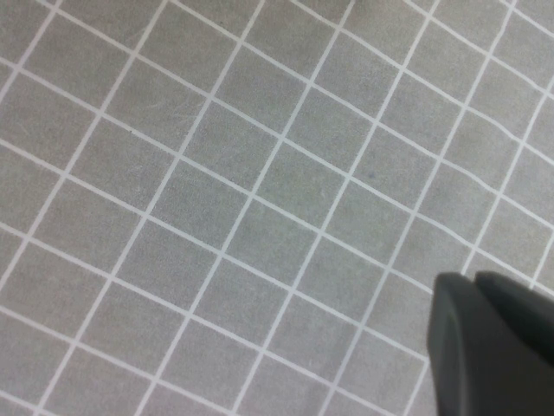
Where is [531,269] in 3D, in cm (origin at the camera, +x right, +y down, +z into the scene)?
(17.5, 3.7, 35.1)

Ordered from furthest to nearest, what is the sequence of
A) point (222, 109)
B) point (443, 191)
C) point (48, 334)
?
point (443, 191) → point (222, 109) → point (48, 334)

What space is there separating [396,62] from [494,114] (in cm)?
7.7

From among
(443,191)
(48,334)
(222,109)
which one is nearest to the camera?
(48,334)

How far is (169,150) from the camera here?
30.2cm

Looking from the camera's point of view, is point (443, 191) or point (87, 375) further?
point (443, 191)

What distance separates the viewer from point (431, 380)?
0.330 m

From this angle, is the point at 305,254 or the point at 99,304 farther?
the point at 305,254

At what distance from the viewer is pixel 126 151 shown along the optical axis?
297mm

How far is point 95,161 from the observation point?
293 mm

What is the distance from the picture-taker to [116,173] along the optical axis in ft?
0.968

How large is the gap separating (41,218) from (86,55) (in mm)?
95

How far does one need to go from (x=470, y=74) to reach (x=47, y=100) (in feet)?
0.867

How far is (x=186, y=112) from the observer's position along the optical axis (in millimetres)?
305

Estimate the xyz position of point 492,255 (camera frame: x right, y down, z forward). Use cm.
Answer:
(14.7, 2.7, 34.5)

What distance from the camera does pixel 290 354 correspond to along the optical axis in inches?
12.29

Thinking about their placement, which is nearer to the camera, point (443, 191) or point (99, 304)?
point (99, 304)

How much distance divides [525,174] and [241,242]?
19.9 centimetres

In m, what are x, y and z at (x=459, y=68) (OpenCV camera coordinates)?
(0.125, -0.096, 0.347)

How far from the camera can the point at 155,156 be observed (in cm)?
30.0

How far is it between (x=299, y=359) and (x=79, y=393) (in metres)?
0.125

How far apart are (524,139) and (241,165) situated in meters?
0.195

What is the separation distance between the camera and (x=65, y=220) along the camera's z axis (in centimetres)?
28.8
